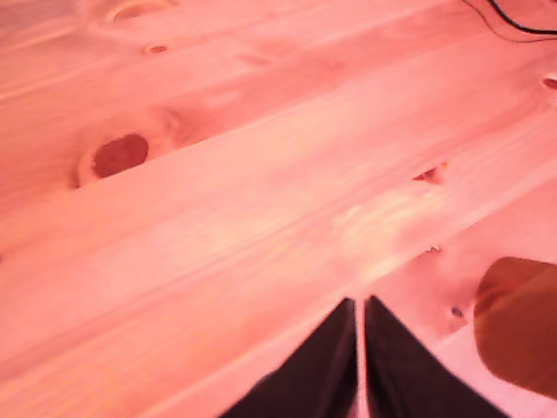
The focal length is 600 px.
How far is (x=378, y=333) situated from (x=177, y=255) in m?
0.236

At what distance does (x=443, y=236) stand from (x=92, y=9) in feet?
1.031

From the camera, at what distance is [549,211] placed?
35.8cm

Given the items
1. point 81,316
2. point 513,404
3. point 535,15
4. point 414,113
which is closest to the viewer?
point 513,404

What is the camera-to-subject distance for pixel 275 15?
476mm

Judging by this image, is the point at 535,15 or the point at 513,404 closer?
the point at 513,404

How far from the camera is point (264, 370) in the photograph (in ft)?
0.967

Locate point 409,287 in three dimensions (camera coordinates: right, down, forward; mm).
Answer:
(71, 43, 324)

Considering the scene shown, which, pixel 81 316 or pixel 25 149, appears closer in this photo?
pixel 81 316

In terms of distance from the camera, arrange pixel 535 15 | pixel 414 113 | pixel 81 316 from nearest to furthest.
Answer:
pixel 81 316 < pixel 414 113 < pixel 535 15

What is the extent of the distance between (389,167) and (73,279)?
7.61 inches

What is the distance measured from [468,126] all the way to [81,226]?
0.835 feet

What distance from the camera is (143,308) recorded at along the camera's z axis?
0.315m

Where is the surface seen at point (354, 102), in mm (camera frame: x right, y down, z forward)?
(53, -75, 415)

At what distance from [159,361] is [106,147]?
147 mm

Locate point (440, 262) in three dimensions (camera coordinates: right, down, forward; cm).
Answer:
(9.2, 3.0, 33.4)

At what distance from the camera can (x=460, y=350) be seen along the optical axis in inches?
11.84

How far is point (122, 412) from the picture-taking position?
0.283m

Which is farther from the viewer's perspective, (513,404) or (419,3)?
(419,3)

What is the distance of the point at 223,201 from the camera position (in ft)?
1.176

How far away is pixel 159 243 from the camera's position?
339mm

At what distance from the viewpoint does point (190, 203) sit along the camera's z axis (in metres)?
0.357

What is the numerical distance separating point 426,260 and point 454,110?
0.133 meters
